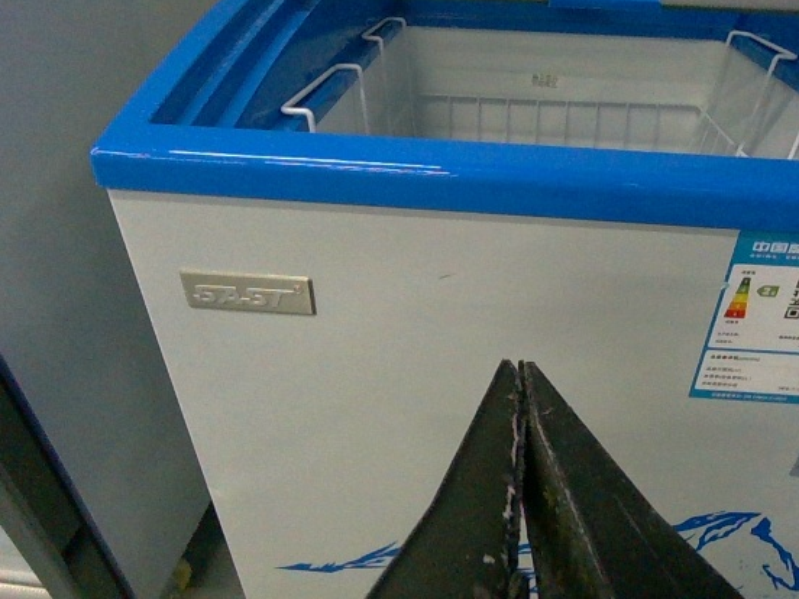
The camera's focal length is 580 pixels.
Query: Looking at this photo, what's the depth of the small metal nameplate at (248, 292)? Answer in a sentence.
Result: It's roughly 29.4 cm from the lens.
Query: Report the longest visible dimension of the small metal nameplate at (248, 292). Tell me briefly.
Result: Roughly 6.8 cm.
